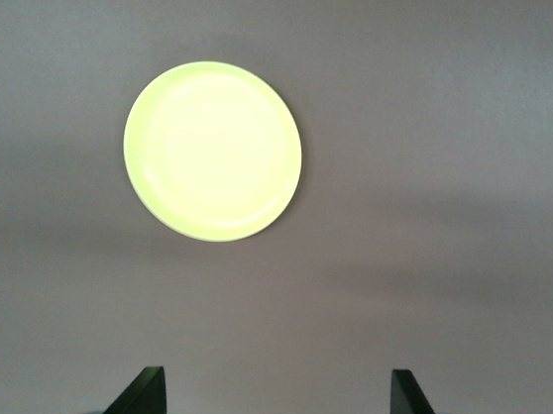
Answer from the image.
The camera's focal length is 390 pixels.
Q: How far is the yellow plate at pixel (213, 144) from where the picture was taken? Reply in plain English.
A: The yellow plate at pixel (213, 144) is at a depth of 41.3 centimeters.
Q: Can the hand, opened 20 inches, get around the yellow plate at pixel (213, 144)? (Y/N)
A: Y.
